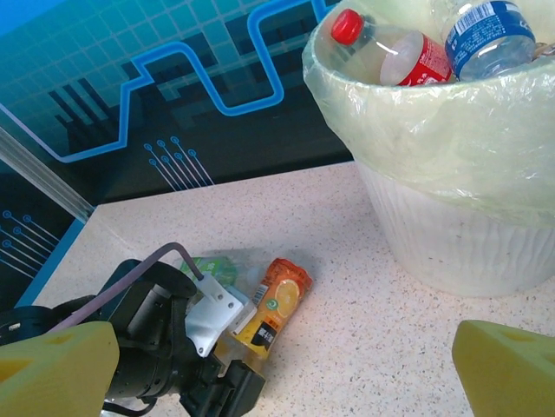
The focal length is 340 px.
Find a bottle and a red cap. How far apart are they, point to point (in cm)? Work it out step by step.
Bottle: at (488, 36), depth ≈ 28.4 cm
Red cap: at (349, 22), depth ≈ 32.7 cm
Offset across the image ≈ 11.4 cm
Depth offset = 32.7 − 28.4 = 4.3 cm
Straight-line distance = √(offset across the image² + depth offset²) = √(11.4² + 4.3²) = 12.2 cm
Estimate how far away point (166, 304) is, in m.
0.28
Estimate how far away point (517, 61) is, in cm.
28.1
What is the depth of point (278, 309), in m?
0.43
